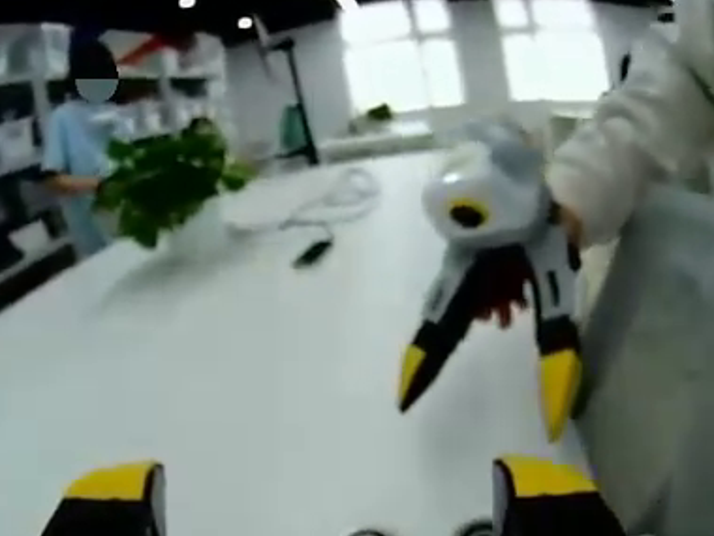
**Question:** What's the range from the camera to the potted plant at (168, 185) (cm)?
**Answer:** 71.5 cm

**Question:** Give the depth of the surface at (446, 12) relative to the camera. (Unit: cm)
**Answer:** 430.2 cm

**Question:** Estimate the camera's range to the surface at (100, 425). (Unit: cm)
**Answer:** 34.0 cm

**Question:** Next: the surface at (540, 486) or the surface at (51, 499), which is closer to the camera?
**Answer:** the surface at (540, 486)

